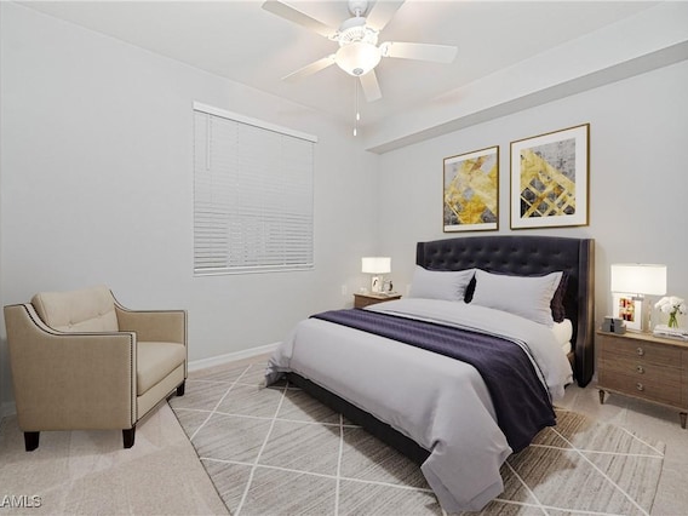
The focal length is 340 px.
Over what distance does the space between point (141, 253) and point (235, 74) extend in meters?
1.93

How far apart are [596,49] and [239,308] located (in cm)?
387

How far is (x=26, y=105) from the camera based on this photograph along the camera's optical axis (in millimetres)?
2440

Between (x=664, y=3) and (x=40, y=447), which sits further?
(x=664, y=3)

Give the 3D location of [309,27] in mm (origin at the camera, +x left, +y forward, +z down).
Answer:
(215, 2147, -1438)

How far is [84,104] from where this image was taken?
268 centimetres

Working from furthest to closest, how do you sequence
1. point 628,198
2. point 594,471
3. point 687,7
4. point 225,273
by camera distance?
point 225,273 → point 628,198 → point 687,7 → point 594,471

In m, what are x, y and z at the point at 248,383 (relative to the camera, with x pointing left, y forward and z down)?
(0.81, 2.95, 1.07)

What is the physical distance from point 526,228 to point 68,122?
4.06 metres

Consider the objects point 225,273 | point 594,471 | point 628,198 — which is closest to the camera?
point 594,471

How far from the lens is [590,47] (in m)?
2.72

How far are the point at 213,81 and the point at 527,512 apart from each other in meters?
3.99

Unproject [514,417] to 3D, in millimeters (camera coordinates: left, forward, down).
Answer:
(-857, 1731, 802)

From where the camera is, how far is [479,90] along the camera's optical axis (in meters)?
3.46

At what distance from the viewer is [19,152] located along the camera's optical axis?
95.1 inches

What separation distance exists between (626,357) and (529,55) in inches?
102

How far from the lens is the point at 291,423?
2.29m

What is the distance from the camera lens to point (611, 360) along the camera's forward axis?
250cm

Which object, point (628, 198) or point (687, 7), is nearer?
point (687, 7)

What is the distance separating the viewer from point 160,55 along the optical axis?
120 inches

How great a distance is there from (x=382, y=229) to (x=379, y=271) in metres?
0.84

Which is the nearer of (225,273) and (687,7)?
(687,7)

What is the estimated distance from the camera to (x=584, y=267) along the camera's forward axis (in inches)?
114
